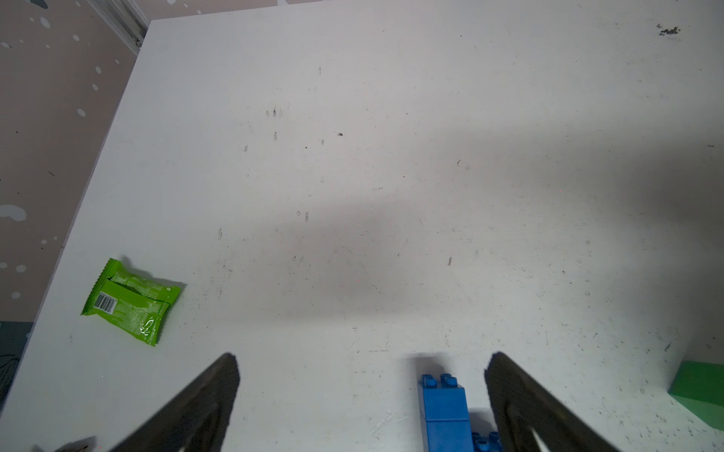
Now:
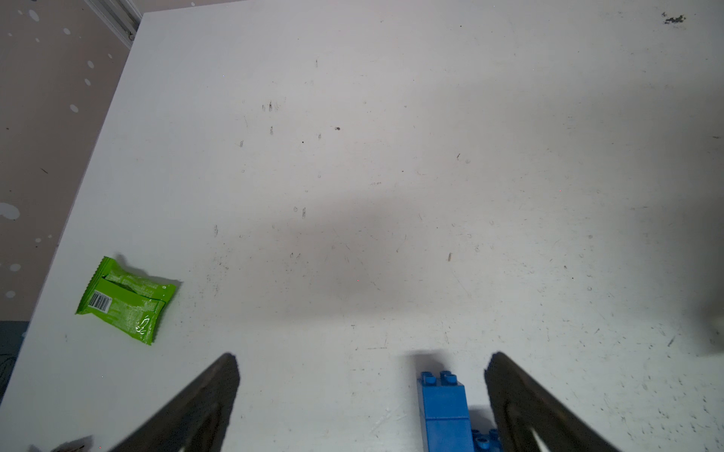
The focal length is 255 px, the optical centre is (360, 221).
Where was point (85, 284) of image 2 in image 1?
[91, 285]
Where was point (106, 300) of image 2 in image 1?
[112, 301]
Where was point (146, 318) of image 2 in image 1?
[150, 319]
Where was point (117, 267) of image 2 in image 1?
[123, 269]
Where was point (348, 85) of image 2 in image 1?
[351, 92]
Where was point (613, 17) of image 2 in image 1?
[609, 29]
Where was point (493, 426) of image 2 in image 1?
[493, 428]
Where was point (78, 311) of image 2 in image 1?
[84, 312]
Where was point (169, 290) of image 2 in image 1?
[173, 292]
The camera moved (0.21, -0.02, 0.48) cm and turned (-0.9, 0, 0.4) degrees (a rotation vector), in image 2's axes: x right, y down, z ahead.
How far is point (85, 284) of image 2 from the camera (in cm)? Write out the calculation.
Same point in image 1: (91, 285)
Lens distortion: small
Without the rotation = (91, 285) rotated by (0.9, 0, -0.4) degrees = (92, 283)
Disparity in x = 92 - 85 = 7 px, too small to triangulate
Depth by eye ≈ 27.0 cm
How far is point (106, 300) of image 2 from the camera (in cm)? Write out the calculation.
Same point in image 1: (112, 301)
Lens distortion: small
Without the rotation = (112, 301) rotated by (0.9, 0, -0.4) degrees = (114, 298)
Disparity in x = 114 - 106 = 8 px, too small to triangulate
Depth by eye ≈ 24.5 cm
